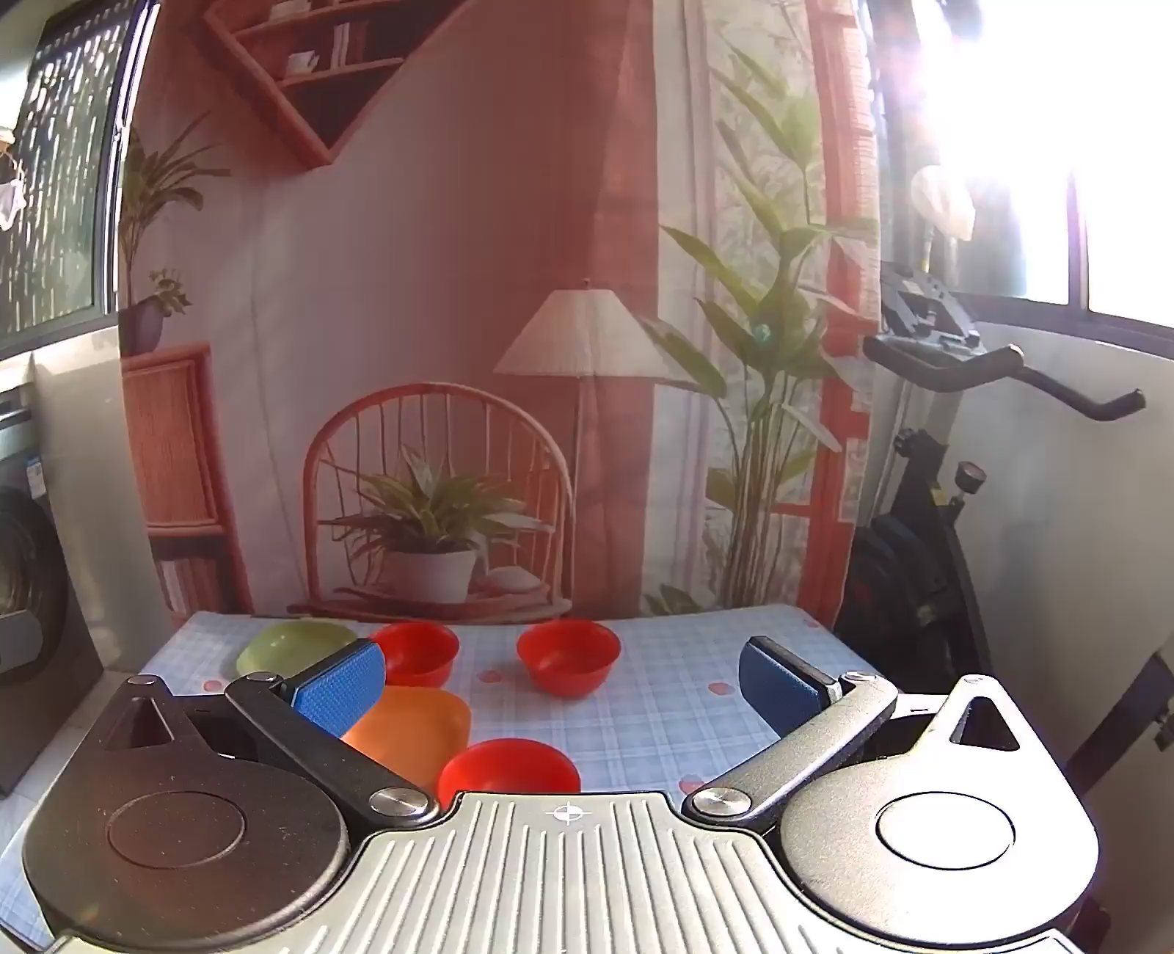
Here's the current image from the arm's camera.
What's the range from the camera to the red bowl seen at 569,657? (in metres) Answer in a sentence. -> The range from the camera to the red bowl seen at 569,657 is 0.661 m.
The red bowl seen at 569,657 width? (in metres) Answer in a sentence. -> A grasp on the red bowl seen at 569,657 requires a jaw opening of about 0.113 m.
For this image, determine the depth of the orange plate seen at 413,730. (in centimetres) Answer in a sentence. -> Seen from the camera, the orange plate seen at 413,730 lies at a depth of 54.1 cm.
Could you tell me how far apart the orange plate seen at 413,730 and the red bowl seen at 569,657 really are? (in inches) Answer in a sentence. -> The Euclidean distance from the orange plate seen at 413,730 to the red bowl seen at 569,657 measures 8.4 in.
